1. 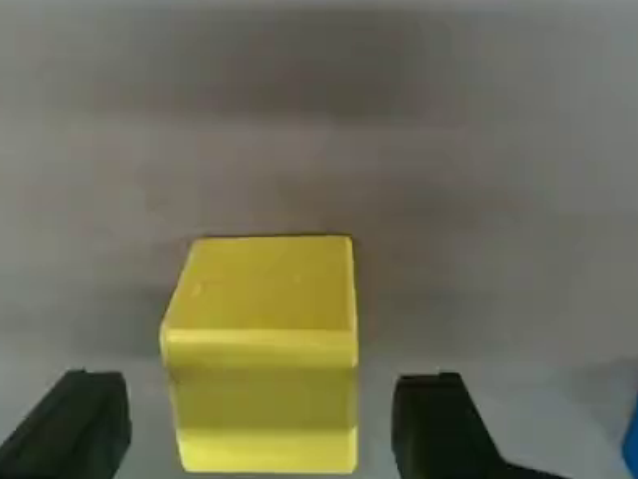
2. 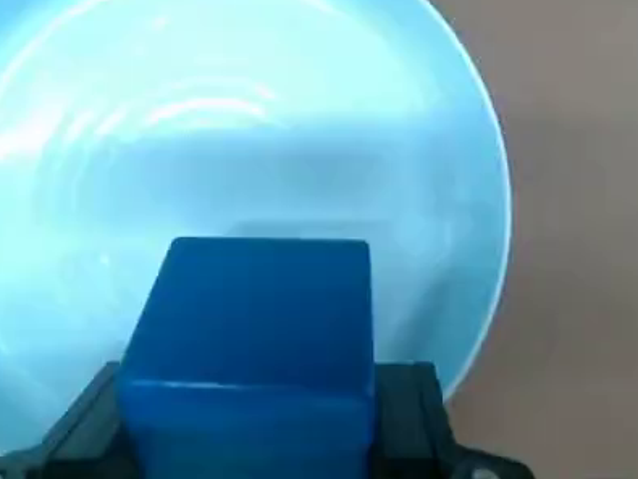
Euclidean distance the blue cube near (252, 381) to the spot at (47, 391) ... 11.5 cm
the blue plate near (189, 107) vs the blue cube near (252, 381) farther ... the blue plate
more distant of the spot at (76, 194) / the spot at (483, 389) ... the spot at (483, 389)
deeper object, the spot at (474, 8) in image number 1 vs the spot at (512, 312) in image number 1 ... the spot at (512, 312) in image number 1
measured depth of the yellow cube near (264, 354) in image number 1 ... 15.4 cm
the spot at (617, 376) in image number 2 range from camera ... 23.4 cm
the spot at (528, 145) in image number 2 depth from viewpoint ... 21.6 cm
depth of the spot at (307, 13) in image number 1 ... 16.3 cm
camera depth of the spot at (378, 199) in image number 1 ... 19.0 cm
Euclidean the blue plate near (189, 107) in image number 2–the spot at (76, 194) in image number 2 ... 4.5 cm
